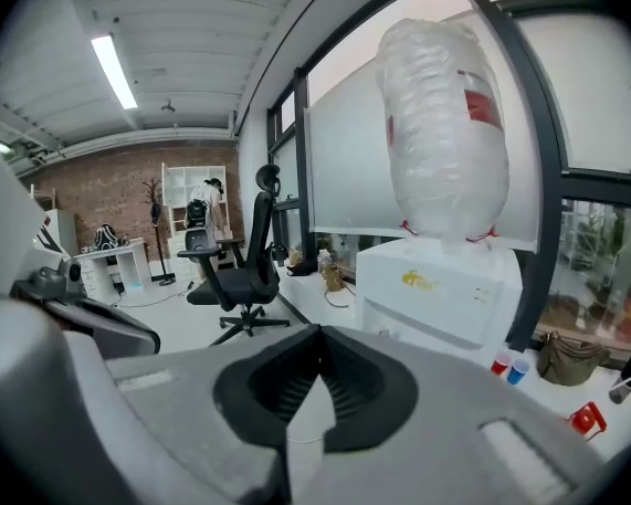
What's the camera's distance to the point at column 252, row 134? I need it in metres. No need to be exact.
2.02

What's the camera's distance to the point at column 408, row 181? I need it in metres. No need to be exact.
0.28

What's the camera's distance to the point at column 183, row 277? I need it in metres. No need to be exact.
2.25

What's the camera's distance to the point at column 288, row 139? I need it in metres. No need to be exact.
1.74

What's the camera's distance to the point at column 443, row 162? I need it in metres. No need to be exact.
0.21

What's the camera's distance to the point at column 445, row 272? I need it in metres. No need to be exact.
0.21

